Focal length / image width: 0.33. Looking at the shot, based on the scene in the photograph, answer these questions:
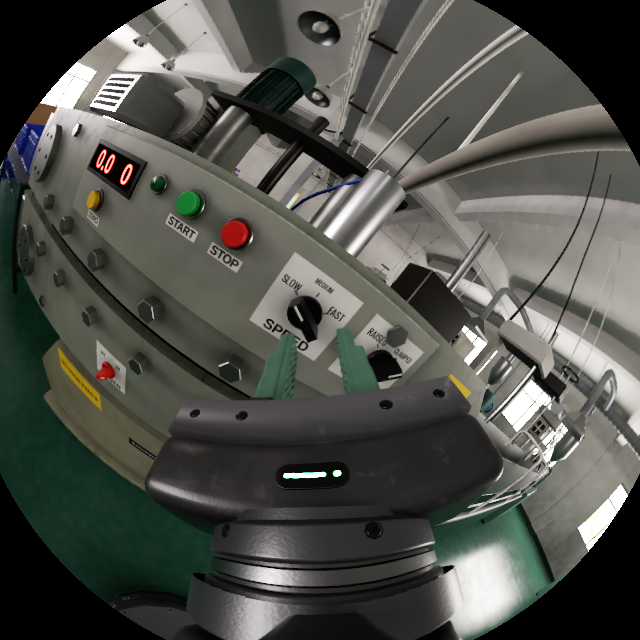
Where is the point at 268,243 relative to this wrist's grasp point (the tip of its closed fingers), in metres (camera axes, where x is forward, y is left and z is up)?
(0.018, 0.044, 0.086)

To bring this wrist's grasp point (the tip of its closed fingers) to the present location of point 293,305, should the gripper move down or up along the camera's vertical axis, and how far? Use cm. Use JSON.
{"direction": "up", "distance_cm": 2.9}

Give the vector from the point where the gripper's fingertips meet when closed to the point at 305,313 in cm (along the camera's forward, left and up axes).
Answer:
(1.5, 0.9, 2.2)

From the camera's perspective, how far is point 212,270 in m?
0.188

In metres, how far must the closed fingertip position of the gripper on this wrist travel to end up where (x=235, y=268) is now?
0.105

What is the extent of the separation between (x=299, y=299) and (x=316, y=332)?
0.110 ft

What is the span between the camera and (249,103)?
32.1 cm

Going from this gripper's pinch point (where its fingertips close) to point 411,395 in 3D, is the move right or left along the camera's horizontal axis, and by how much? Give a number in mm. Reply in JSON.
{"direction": "right", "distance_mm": 35}

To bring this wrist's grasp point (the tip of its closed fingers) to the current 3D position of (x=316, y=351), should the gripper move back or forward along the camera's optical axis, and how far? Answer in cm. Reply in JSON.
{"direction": "forward", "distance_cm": 6.1}

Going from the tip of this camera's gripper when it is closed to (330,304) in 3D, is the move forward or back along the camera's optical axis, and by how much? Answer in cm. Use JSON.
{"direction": "forward", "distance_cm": 4.2}

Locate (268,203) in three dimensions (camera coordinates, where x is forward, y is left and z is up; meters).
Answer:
(0.172, 0.047, 0.107)

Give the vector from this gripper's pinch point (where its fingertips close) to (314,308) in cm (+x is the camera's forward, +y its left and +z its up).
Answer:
(3.4, 0.2, 2.8)

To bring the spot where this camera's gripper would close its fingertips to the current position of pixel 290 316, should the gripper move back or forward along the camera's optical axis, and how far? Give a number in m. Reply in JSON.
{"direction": "forward", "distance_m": 0.036}

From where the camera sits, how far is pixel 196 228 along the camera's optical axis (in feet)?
0.561

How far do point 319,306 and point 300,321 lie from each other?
28 millimetres

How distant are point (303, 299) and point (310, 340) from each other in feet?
0.121

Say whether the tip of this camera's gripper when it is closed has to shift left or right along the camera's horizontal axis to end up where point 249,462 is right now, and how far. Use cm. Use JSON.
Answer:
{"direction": "left", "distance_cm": 1.7}

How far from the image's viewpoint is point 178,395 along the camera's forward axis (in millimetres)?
258

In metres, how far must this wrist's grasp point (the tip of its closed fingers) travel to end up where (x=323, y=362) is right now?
0.074

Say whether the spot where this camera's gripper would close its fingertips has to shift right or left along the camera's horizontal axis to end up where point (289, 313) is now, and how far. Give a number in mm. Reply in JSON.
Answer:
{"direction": "left", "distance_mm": 26}
